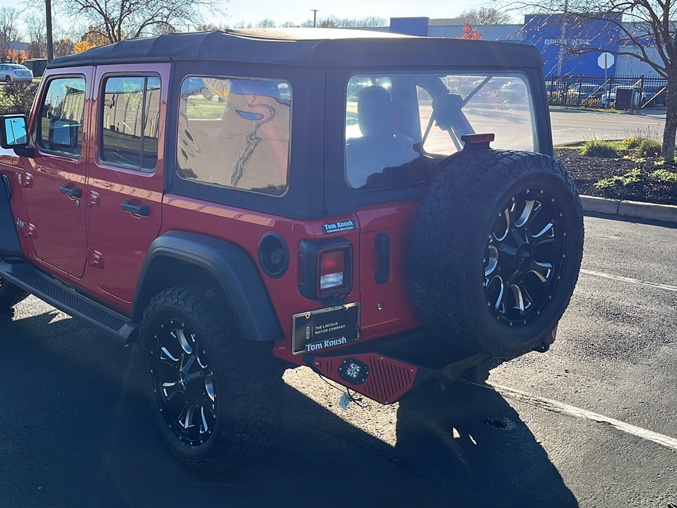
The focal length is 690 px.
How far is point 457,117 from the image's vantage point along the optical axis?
3.56 metres

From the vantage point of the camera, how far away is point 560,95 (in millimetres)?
34366

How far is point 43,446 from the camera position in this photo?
354cm

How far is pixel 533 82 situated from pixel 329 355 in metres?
1.94

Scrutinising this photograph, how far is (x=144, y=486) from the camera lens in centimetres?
323

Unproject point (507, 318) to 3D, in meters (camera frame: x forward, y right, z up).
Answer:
(3.23, 0.78, -0.30)

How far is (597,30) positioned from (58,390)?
11.6 meters

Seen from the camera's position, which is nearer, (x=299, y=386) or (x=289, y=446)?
(x=289, y=446)

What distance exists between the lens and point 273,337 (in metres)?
2.92

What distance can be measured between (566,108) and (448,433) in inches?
1196

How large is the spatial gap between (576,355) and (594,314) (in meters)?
0.90

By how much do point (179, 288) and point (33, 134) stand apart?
2001mm

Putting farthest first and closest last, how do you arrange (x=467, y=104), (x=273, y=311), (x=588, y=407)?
(x=588, y=407) → (x=467, y=104) → (x=273, y=311)

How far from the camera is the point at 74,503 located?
307 centimetres

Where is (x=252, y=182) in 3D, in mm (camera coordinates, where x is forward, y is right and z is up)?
(3061, -383, 320)

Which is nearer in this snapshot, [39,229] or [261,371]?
[261,371]

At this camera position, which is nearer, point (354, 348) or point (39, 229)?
point (354, 348)

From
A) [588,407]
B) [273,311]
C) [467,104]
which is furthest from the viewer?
[588,407]

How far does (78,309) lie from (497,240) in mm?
2497

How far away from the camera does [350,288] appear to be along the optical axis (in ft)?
9.66

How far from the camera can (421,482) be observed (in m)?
3.36

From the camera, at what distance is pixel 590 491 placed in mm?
3329

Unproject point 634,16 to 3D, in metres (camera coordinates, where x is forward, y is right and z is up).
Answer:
(12.14, 5.08, 4.07)
